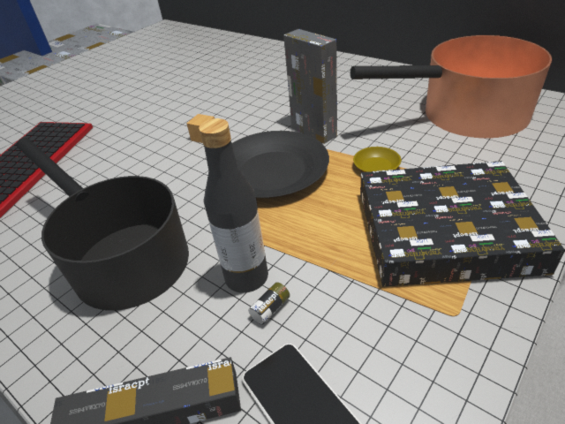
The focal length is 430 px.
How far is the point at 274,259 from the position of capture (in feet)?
2.002

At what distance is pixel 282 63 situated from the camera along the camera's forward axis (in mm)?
1137

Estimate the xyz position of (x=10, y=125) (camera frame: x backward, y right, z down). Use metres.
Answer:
(-1.004, -0.630, -0.199)

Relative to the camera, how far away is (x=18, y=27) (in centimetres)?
183.0

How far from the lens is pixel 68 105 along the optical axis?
41.68 inches

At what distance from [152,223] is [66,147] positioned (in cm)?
33.8

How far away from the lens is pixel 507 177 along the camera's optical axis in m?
0.624

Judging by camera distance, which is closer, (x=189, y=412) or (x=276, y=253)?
(x=189, y=412)

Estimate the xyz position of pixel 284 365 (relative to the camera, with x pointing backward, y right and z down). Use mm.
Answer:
(-477, 2, 168)

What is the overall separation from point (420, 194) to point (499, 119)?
0.275 m

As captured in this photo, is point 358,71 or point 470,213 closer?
point 470,213

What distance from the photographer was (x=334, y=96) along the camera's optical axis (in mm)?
780

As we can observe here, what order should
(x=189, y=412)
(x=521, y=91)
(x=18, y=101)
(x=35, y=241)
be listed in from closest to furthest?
1. (x=189, y=412)
2. (x=35, y=241)
3. (x=521, y=91)
4. (x=18, y=101)

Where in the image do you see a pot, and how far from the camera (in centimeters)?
(472, 94), 74.6 centimeters

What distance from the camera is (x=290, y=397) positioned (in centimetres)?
44.9

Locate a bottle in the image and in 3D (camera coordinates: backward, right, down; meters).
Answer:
(232, 212), at (-0.479, -0.055, 0.000)

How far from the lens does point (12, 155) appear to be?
865 millimetres

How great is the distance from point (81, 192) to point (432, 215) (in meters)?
0.486

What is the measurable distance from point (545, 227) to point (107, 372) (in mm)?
558

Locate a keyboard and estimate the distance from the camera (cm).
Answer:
(23, 170), 81.9 cm

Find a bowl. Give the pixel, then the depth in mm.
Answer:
(377, 159), 760 mm
